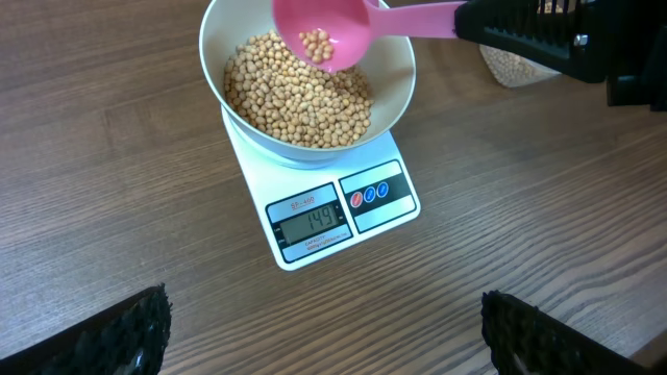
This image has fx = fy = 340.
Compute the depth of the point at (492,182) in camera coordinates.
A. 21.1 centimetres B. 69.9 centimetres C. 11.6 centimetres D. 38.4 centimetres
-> D.
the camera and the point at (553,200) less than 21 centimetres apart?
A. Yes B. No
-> B.
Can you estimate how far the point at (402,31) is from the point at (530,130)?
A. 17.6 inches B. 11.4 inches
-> B.
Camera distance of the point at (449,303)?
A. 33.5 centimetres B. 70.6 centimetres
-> A.
